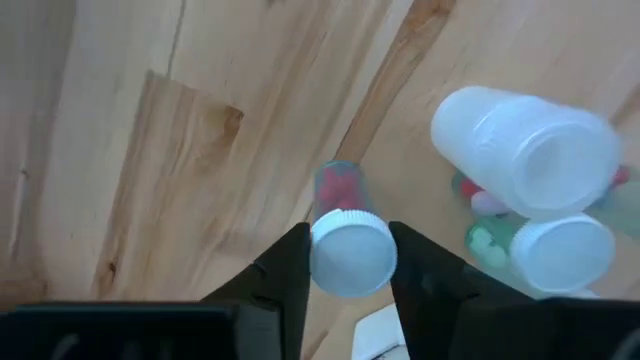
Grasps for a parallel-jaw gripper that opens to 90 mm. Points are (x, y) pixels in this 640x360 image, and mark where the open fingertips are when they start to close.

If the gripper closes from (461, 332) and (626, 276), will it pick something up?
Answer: No

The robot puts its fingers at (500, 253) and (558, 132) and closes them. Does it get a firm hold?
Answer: No

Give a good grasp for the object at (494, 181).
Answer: [[482, 280], [561, 85]]

